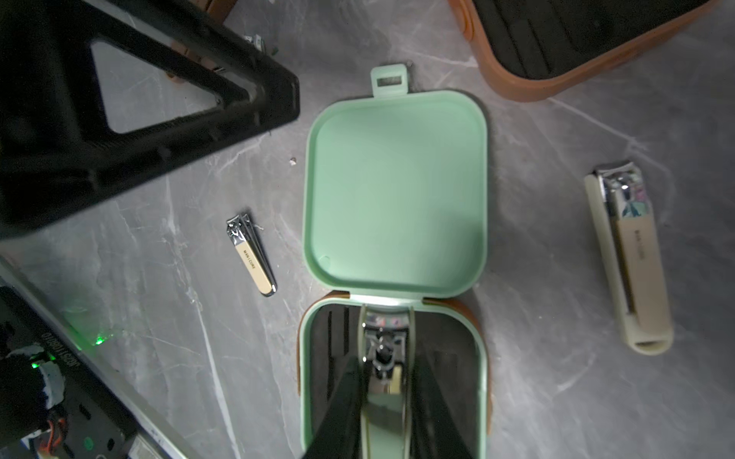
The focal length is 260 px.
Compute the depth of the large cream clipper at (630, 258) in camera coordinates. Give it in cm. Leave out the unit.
12.1
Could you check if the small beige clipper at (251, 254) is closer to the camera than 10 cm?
No.
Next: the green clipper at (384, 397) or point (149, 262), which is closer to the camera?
green clipper at (384, 397)
